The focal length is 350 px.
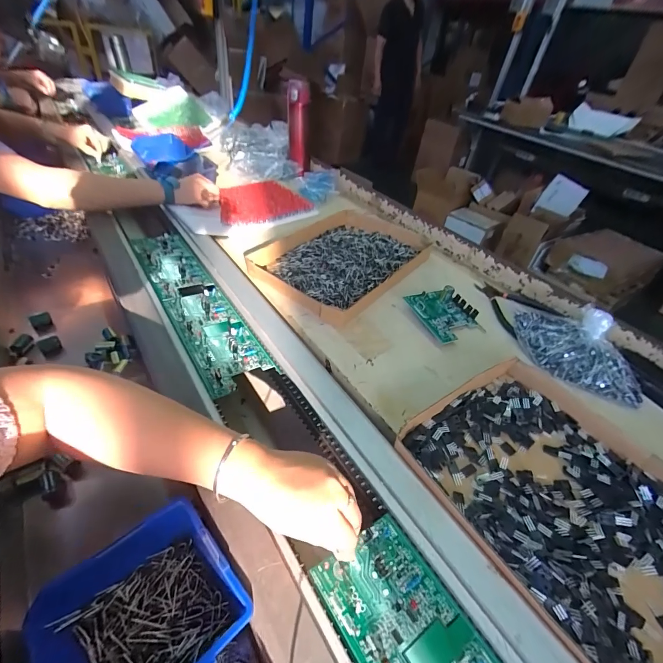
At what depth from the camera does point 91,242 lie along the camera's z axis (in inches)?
29.64

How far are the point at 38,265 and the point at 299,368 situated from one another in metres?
0.62

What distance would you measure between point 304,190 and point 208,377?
660 millimetres

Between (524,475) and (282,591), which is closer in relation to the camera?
(282,591)

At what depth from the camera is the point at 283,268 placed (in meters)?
0.66

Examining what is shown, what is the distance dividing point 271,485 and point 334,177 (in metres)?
0.88

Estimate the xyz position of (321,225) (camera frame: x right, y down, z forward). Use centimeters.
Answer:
(-2.2, -23.5, 77.5)

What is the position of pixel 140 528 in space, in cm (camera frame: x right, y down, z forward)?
(-16.3, 16.8, 29.1)

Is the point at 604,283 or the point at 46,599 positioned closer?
the point at 46,599

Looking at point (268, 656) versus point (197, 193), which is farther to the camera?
point (197, 193)

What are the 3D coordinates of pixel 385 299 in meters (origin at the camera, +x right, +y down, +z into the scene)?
(0.098, -0.057, 0.633)

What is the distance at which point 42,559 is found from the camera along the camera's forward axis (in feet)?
1.11

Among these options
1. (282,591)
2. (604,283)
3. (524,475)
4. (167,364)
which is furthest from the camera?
(604,283)

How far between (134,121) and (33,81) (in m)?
0.51

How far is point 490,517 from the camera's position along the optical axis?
342mm

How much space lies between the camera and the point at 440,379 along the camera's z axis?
0.50 metres

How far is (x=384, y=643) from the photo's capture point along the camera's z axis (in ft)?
0.86

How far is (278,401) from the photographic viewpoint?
1.833ft

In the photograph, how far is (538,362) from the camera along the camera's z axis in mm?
513

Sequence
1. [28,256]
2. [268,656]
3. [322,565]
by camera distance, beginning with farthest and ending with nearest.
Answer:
[28,256] → [322,565] → [268,656]

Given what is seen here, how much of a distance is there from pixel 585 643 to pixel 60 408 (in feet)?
1.52

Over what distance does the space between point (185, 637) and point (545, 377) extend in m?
0.49

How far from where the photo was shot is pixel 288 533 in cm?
28.5
